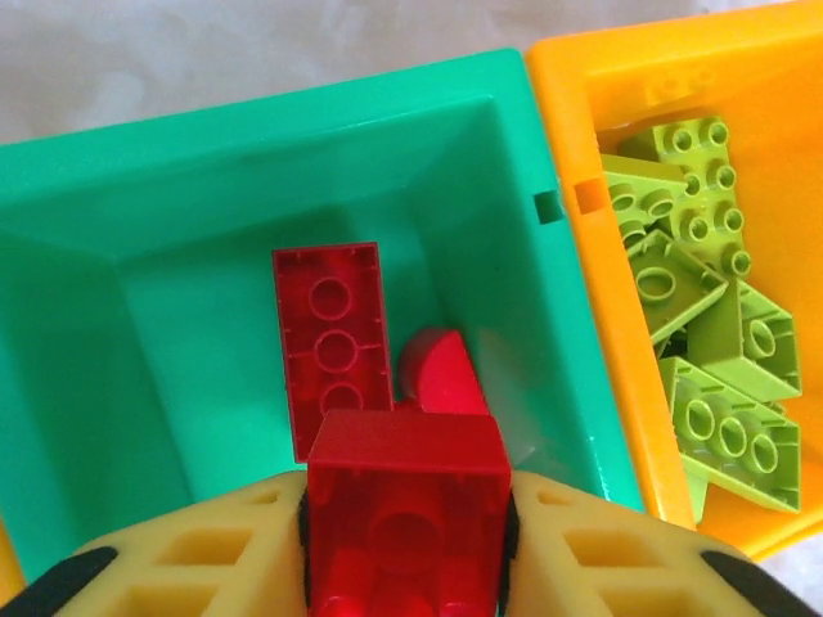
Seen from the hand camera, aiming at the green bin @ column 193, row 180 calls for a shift up.
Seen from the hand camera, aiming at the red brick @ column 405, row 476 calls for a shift up.
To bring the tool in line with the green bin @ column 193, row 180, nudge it left.
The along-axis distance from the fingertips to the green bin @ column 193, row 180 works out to three centimetres.
